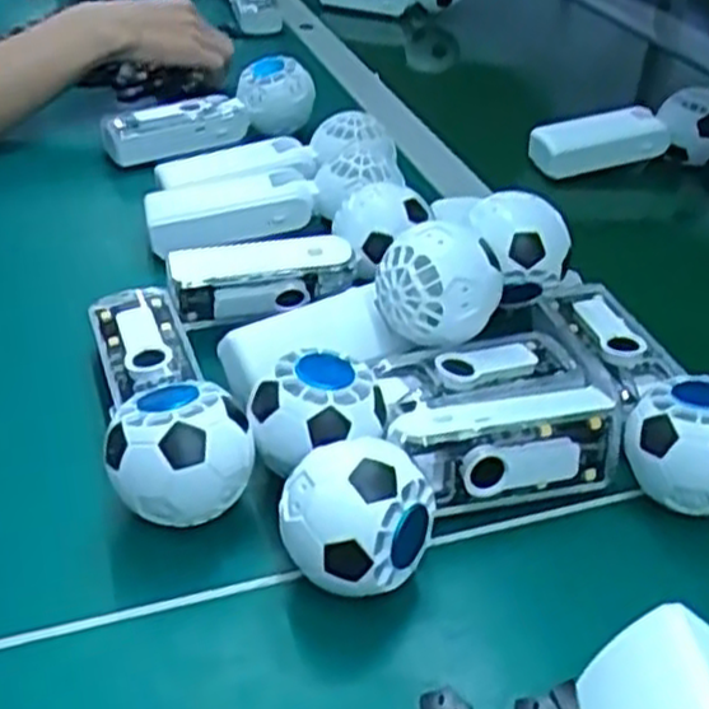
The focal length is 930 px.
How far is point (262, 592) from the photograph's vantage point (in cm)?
39.6

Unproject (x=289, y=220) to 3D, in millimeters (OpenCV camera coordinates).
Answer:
(-43, -90, 621)

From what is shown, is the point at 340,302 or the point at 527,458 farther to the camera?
the point at 340,302

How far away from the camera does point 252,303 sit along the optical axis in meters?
0.538

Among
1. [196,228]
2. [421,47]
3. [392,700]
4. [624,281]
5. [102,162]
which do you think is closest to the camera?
[392,700]

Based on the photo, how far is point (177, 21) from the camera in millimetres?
801

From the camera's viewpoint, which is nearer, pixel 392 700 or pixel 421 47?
pixel 392 700

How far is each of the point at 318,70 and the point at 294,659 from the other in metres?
0.552

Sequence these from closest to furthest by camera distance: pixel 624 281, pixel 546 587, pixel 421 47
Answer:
pixel 546 587 < pixel 624 281 < pixel 421 47

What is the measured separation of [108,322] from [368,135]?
0.883 ft

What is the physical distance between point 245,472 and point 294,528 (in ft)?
0.143

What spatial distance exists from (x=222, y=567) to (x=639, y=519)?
0.197m

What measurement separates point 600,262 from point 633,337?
0.347 metres

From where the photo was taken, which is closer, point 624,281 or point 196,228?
point 196,228

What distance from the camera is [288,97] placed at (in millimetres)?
758

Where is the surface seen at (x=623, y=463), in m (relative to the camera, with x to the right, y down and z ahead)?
(0.128, 0.052, 0.443)

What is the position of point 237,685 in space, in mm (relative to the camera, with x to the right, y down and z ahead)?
(-45, 128, 359)

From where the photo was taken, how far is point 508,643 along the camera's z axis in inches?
14.93

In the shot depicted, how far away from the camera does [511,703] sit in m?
0.354

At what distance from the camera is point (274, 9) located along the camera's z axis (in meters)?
1.043

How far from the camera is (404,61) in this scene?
112.5 cm

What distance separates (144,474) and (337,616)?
0.326 feet

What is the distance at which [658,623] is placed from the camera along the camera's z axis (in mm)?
271
